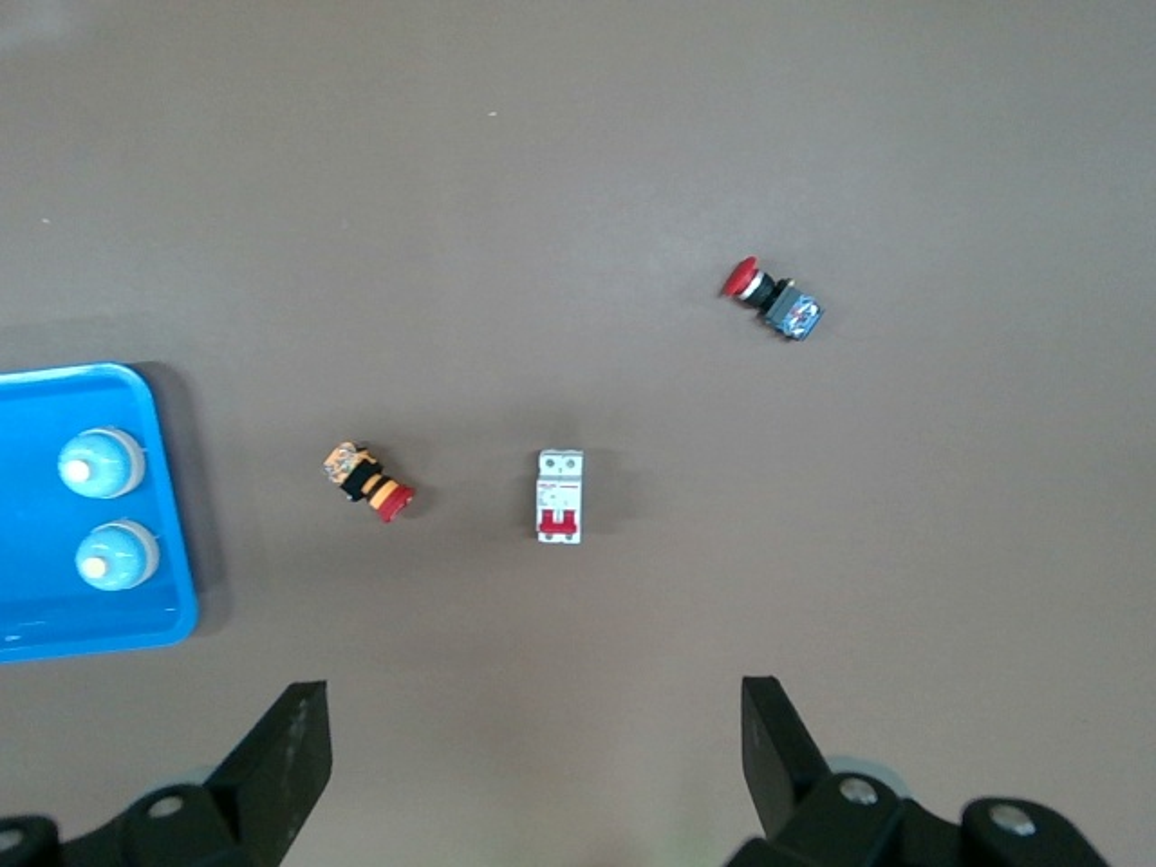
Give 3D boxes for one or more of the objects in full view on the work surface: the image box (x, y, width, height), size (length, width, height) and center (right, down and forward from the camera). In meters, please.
1. white circuit breaker: [536, 450, 47, 94]; [0.067, 0.035, 0.067]; [-0.015, 0.050, 0.605] m

